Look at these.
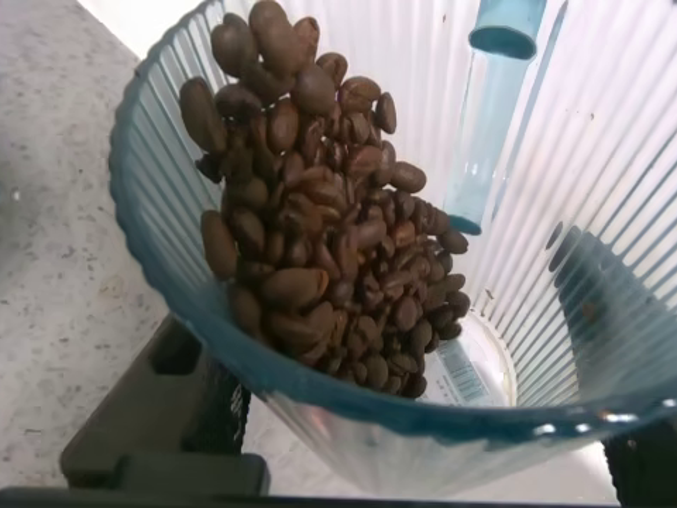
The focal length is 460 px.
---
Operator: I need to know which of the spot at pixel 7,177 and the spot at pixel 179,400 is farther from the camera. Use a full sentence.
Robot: Measured from the camera, the farther of the spot at pixel 7,177 and the spot at pixel 179,400 is the spot at pixel 7,177.
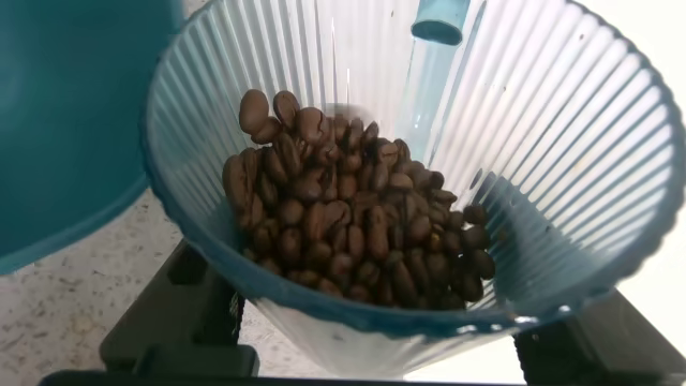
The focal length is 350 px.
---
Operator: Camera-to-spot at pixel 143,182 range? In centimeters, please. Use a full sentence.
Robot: Seen from the camera, the spot at pixel 143,182 lies at a depth of 11.8 centimetres.
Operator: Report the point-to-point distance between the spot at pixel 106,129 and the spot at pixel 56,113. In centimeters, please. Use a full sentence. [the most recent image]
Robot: Measured point to point, the spot at pixel 106,129 and the spot at pixel 56,113 are 3.0 centimetres apart.
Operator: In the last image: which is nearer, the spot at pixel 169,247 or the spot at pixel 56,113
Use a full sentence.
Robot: When the spot at pixel 169,247 and the spot at pixel 56,113 are compared by distance to the camera, the closer is the spot at pixel 56,113.
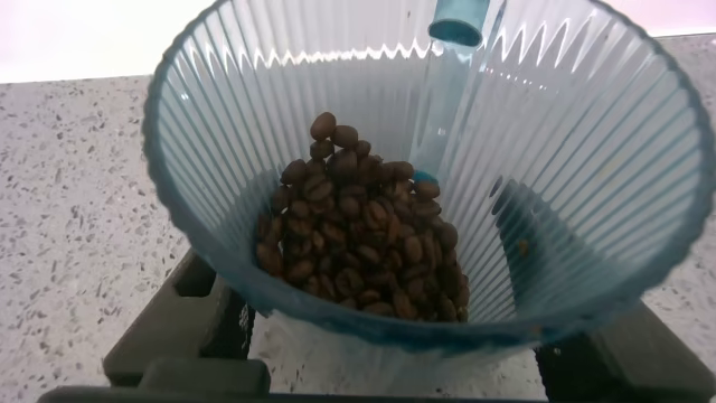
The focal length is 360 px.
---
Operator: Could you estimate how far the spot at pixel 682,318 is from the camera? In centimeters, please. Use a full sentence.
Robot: The distance from the camera to the spot at pixel 682,318 comes out to 16.8 centimetres.
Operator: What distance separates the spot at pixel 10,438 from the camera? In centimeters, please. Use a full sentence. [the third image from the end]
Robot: The spot at pixel 10,438 sits 21.2 centimetres from the camera.
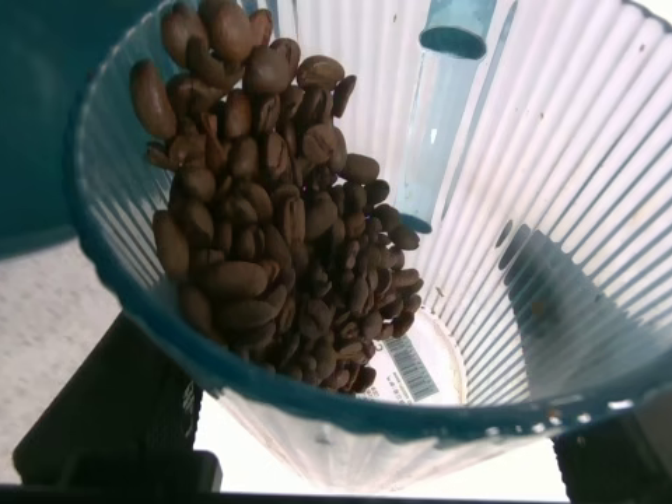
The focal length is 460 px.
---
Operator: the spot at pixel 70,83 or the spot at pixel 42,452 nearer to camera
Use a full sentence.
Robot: The nearer to the camera, of the spot at pixel 70,83 and the spot at pixel 42,452, is the spot at pixel 42,452.
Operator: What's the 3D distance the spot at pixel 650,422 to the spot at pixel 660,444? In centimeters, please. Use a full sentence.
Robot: A straight line from the spot at pixel 650,422 to the spot at pixel 660,444 would be 0.4 centimetres long.
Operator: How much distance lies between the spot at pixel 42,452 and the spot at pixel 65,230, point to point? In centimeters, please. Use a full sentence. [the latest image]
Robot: From the spot at pixel 42,452 to the spot at pixel 65,230 it is 5.1 centimetres.
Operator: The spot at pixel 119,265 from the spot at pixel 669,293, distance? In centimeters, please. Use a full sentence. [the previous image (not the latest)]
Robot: Going straight from the spot at pixel 119,265 to the spot at pixel 669,293 covers 25.7 centimetres.
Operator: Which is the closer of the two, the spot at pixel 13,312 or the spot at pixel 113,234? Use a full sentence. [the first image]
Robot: In the depth comparison of the spot at pixel 13,312 and the spot at pixel 113,234, the closer one is the spot at pixel 13,312.
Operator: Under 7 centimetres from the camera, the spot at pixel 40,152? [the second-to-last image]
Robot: No.
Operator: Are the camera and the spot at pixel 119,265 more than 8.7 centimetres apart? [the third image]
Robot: Yes.
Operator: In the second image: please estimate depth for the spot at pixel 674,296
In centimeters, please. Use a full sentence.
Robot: From the lens, the spot at pixel 674,296 is about 27.2 centimetres away.
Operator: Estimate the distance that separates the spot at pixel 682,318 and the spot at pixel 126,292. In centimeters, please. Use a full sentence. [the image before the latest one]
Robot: The vector from the spot at pixel 682,318 to the spot at pixel 126,292 has a length of 25.2 centimetres.
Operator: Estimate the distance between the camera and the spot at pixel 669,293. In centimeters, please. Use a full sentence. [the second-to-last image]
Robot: The spot at pixel 669,293 appears at a camera distance of 17.2 centimetres.
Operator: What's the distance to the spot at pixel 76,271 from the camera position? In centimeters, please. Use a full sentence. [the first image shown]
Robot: The distance from the camera to the spot at pixel 76,271 comes out to 24.8 centimetres.
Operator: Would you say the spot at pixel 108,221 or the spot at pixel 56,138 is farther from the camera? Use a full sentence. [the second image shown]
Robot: Comparing how far the spot at pixel 108,221 and the spot at pixel 56,138 are from the camera, the farther is the spot at pixel 56,138.
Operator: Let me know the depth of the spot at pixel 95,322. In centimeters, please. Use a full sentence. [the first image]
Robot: The estimated depth of the spot at pixel 95,322 from the camera is 24.8 centimetres.
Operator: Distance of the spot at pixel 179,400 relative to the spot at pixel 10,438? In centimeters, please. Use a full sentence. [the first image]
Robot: A straight line from the spot at pixel 10,438 to the spot at pixel 179,400 would be 18.9 centimetres long.
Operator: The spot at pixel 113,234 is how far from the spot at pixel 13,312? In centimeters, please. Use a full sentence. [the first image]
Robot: The 3D distance between the spot at pixel 13,312 and the spot at pixel 113,234 comes to 6.2 centimetres.
